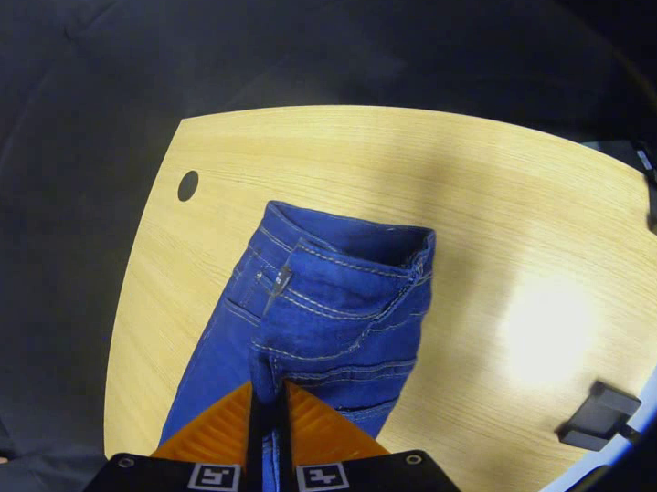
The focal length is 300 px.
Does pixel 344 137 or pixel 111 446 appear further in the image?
pixel 111 446

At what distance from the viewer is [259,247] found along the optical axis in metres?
0.29

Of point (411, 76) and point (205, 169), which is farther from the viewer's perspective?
point (411, 76)

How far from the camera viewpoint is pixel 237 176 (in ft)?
1.12

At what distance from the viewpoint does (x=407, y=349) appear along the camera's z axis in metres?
0.19

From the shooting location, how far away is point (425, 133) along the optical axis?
0.24 metres

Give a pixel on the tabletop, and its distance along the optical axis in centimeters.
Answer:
[499,202], 19.7 centimeters

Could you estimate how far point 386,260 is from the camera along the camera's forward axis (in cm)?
22.4

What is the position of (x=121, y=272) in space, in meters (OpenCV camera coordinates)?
(-0.369, 0.051, 0.426)

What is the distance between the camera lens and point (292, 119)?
0.32m

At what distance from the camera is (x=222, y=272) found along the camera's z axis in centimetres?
31.5

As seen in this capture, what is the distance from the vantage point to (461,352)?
0.18 metres

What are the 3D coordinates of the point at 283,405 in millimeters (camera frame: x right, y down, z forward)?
(-16, 79, 109)

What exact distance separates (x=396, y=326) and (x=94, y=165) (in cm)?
46.0

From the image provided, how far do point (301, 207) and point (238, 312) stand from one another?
0.450 feet

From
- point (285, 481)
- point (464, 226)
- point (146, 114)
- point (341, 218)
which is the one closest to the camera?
point (285, 481)

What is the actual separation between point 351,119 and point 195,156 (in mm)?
259

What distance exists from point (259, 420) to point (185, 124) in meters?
0.53
